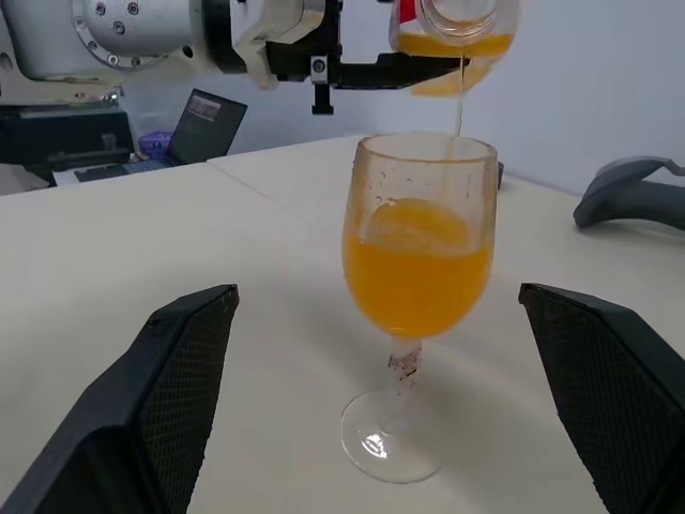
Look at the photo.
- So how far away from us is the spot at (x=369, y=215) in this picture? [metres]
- 0.182 m
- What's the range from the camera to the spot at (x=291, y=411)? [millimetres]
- 262 mm
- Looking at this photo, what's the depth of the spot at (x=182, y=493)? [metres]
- 0.069 m
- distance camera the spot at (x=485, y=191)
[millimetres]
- 179 mm
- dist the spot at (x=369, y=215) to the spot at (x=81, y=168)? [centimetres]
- 106.6 cm
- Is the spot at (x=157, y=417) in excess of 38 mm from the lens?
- yes
